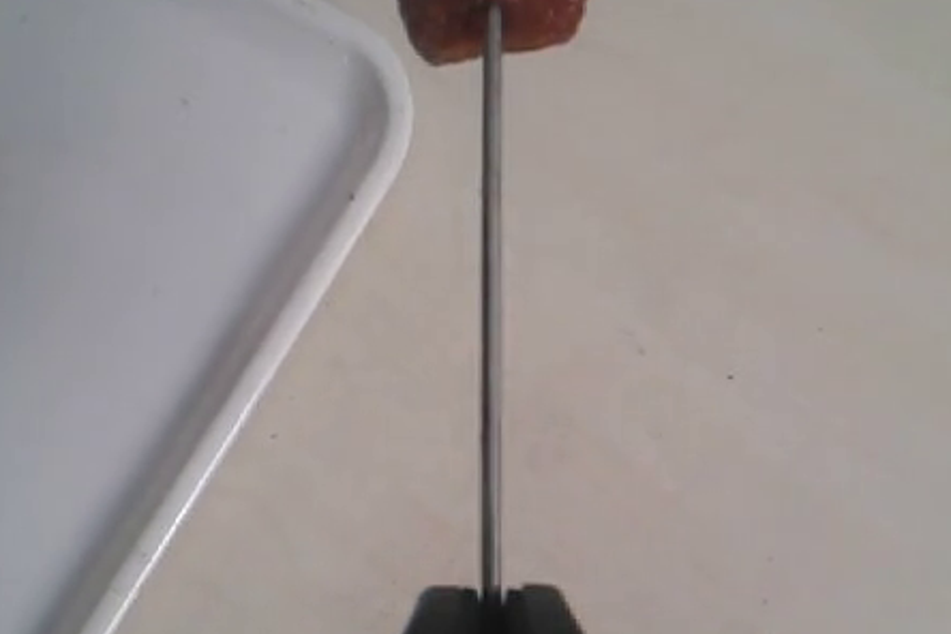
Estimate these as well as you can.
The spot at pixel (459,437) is 0.0 inches above the table.
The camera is 10.2 inches above the table.
